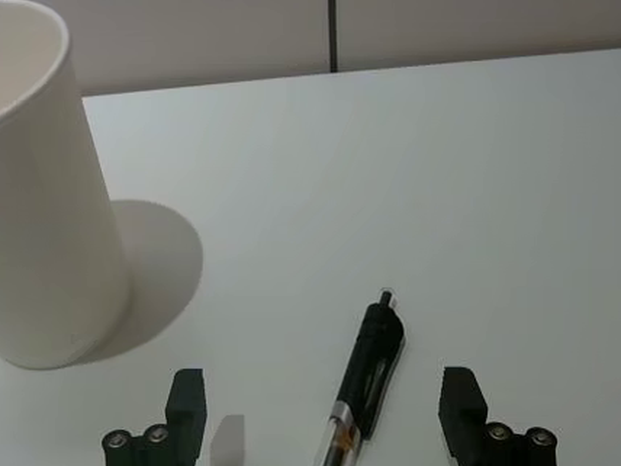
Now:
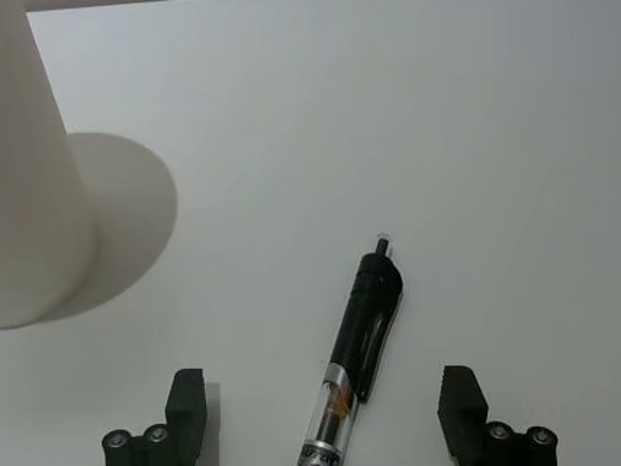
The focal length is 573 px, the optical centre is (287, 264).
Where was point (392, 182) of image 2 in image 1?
[397, 241]
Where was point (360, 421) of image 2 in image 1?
[363, 455]
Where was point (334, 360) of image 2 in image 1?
[339, 398]
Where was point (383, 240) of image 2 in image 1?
[387, 292]
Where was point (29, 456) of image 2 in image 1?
out of view
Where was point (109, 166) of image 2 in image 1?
[144, 228]
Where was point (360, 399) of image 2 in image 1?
[363, 436]
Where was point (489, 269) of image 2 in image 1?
[486, 319]
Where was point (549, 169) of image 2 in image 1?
[543, 228]
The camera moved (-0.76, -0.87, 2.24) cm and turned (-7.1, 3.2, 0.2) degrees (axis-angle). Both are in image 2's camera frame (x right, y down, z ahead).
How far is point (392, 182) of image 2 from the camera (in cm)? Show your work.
Match in image 1: (397, 241)
Lens distortion: small
With the camera's turn undone = (397, 241) rotated by (7.1, -3.2, -0.2) degrees = (365, 169)
Parallax in x = 365 − 392 = -27 px
Pixels from centre = 365 − 287 = 78 px
Depth = (focal length × move right − pixels from centre × move ahead) / parallax = (573 × (-0.76) − 78 × 2.24) / (-27) = (-435.48 − 174.72) / (-27) = -610.2 / (-27) = 22.6 cm
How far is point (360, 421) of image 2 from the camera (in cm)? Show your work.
Match in image 1: (363, 455)
Lens distortion: small
With the camera's turn undone = (363, 455) rotated by (7.1, -3.2, -0.2) degrees = (329, 378)
Parallax in y = 378 − 421 = -43 px
Pixels from centre = 378 − 264 = 114 px
Depth = (focal length × move down − pixels from centre × move ahead) / parallax = (573 × (-0.87) − 114 × 2.24) / (-43) = (-498.51 − 255.36) / (-43) = -753.87 / (-43) = 17.5 cm
